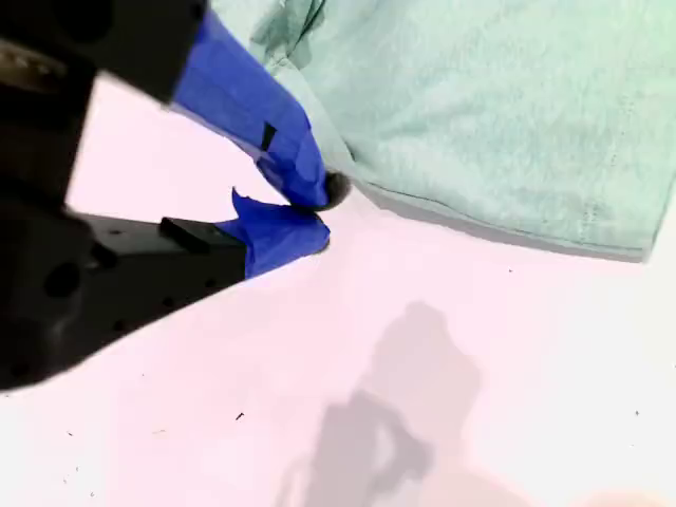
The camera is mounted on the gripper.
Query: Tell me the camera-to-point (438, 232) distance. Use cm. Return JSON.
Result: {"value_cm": 15}
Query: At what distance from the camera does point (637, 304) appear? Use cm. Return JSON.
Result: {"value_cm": 11}
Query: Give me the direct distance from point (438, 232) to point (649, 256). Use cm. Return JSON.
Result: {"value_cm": 6}
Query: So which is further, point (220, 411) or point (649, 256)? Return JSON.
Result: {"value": "point (220, 411)"}
